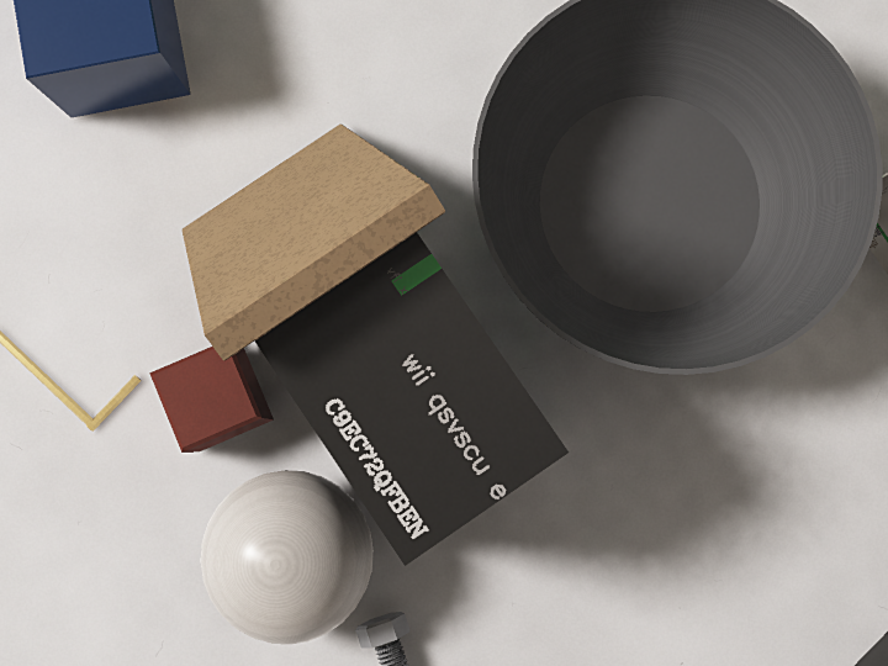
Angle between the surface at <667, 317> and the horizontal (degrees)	51
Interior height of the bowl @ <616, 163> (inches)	1.9
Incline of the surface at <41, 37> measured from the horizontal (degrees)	0
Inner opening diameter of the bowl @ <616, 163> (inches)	5.0
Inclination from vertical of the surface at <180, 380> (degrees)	90
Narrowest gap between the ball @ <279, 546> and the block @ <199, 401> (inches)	0.7
